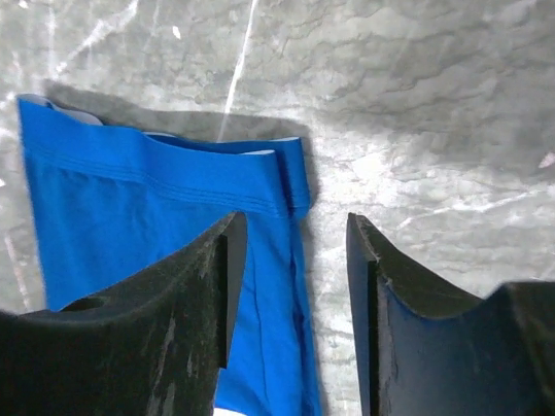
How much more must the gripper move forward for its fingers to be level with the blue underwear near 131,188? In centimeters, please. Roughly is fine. 6 centimeters or so.
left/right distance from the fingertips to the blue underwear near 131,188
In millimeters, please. About 87 millimeters to the left, I think.
